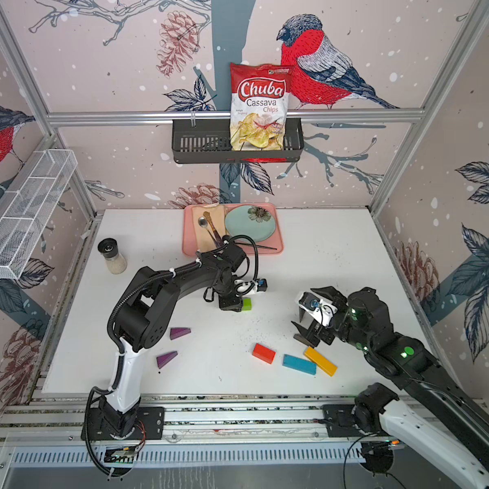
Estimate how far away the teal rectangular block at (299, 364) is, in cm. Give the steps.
Real size ~ 9.5 cm
Edges: (282, 359), (316, 369)
Apparent size = sqrt((316 - 282)**2 + (369 - 359)**2) = 35 px
Focal length ~ 300 px
Distance from the camera = focal length * real size / apparent size = 300 * 9.5 / 35 = 81.4 cm
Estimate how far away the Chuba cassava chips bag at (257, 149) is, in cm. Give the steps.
Real size ~ 15.7 cm
Edges: (231, 149), (283, 149)
Apparent size = 283 - 231 = 52 px
Distance from the camera = focal length * real size / apparent size = 300 * 15.7 / 52 = 90.6 cm
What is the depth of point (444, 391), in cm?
48.3
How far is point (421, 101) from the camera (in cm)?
92.2
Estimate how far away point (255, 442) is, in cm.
72.9
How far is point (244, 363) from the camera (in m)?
0.844
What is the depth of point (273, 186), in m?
1.203
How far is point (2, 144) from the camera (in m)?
0.787
